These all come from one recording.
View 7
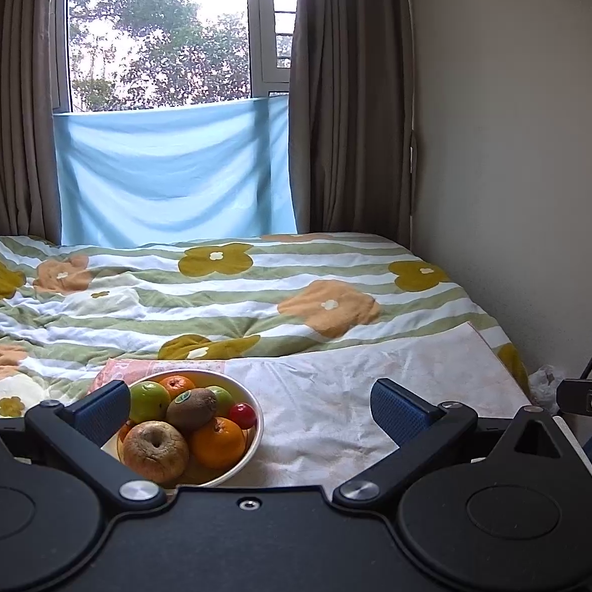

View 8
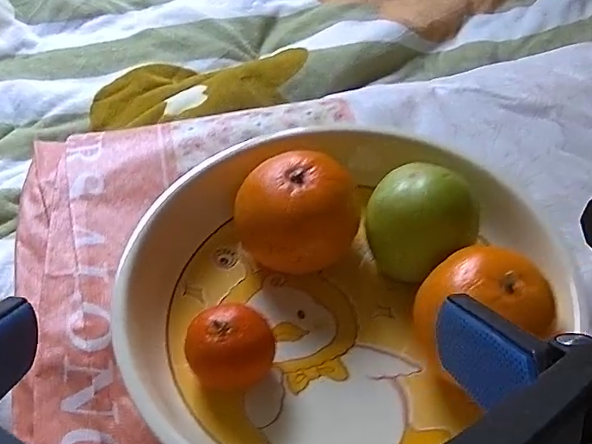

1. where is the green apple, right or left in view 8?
right
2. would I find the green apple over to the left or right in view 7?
left
